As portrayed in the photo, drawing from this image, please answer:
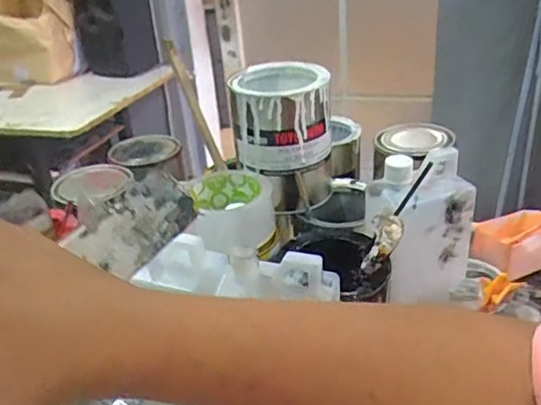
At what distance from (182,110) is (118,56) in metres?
0.434

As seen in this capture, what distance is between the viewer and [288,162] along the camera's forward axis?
1.906 ft

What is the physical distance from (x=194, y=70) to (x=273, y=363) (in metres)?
1.947

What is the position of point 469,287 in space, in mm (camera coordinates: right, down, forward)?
(201, 85, 563)

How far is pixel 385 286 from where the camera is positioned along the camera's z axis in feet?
1.648

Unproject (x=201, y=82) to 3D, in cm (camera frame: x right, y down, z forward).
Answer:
(-26.0, -45.0, 209.6)

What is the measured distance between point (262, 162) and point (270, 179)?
20 mm

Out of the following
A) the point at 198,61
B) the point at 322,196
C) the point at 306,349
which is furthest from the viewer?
the point at 198,61

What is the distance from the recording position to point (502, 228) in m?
0.775

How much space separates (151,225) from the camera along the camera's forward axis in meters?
0.321

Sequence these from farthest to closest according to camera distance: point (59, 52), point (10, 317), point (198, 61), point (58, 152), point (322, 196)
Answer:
point (198, 61) → point (59, 52) → point (58, 152) → point (322, 196) → point (10, 317)

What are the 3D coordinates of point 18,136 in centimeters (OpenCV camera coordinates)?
(-70.2, -18.5, 155.4)

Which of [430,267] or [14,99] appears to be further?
[14,99]

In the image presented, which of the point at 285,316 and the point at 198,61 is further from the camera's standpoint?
the point at 198,61

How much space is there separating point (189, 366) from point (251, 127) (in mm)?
370

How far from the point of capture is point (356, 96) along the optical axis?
82.48 inches

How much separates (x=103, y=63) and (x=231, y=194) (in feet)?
4.621

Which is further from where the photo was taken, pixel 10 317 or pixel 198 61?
pixel 198 61

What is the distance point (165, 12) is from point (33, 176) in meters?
0.751

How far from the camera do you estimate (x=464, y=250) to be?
57.8cm

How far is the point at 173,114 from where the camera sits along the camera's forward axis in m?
2.162

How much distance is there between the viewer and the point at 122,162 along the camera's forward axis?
77.4 cm

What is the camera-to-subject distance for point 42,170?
5.320 feet
